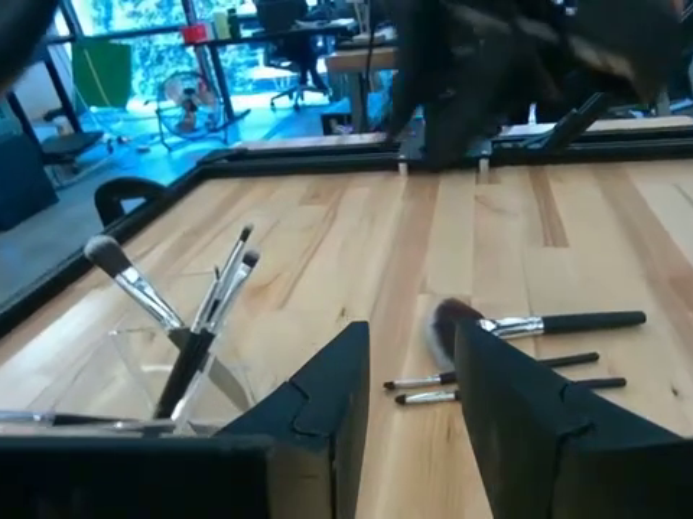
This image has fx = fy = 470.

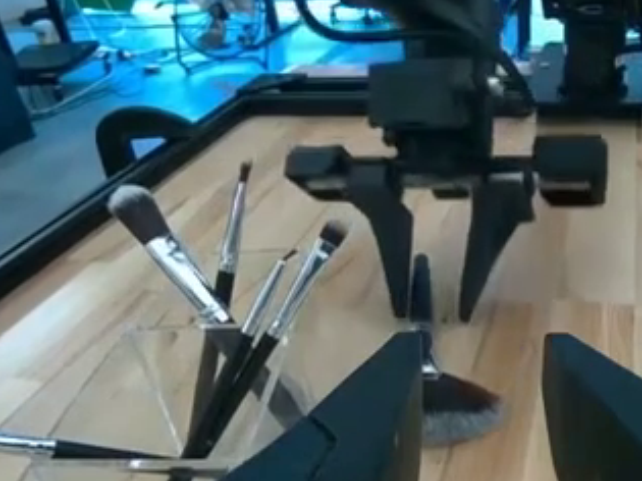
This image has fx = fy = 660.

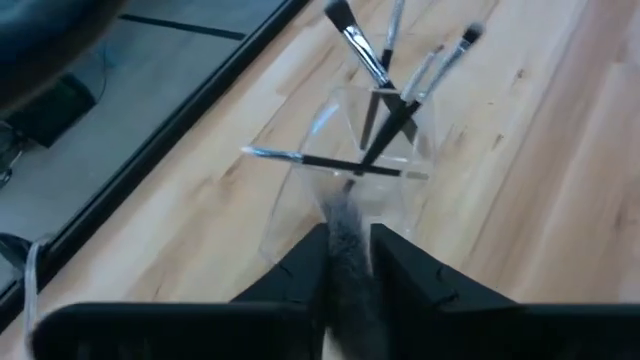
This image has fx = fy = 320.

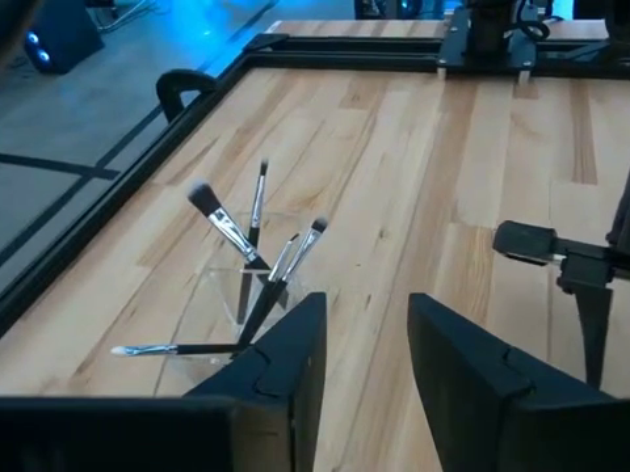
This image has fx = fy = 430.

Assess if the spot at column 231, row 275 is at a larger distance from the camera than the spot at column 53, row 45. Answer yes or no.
no
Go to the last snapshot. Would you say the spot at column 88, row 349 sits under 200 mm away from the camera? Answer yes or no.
no
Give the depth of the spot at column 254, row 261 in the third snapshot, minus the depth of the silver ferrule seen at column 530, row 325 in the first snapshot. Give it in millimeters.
-63 mm
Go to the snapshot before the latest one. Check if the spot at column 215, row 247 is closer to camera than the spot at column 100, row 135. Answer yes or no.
yes
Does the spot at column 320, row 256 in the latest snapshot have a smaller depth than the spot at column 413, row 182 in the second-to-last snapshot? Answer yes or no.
no
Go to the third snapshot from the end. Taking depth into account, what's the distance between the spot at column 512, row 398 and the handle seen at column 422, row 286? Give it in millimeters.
approx. 86 mm
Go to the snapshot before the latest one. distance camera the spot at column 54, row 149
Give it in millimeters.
approx. 2218 mm
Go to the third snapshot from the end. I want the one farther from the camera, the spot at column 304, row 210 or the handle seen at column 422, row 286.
the spot at column 304, row 210
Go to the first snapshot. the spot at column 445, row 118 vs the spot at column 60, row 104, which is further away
the spot at column 60, row 104
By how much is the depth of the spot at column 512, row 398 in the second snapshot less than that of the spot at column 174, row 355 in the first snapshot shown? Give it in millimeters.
62 mm
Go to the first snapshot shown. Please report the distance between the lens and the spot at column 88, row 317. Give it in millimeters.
approx. 445 mm
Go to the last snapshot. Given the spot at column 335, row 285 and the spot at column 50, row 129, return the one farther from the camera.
the spot at column 50, row 129
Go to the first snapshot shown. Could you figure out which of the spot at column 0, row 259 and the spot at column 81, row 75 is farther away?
the spot at column 81, row 75
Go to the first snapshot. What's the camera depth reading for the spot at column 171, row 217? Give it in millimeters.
approx. 637 mm
